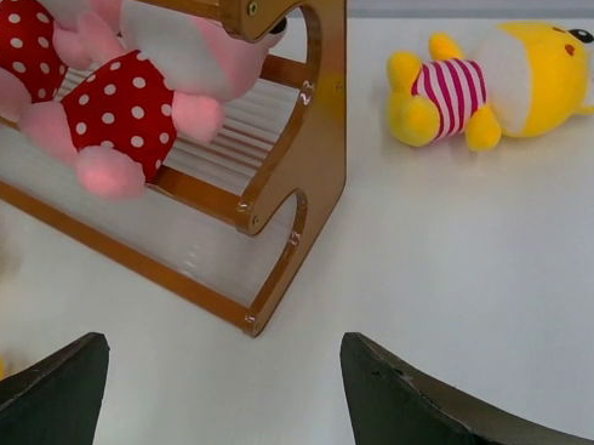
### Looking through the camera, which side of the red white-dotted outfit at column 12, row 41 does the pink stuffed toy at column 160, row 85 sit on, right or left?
Right

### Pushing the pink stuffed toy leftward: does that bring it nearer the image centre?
No

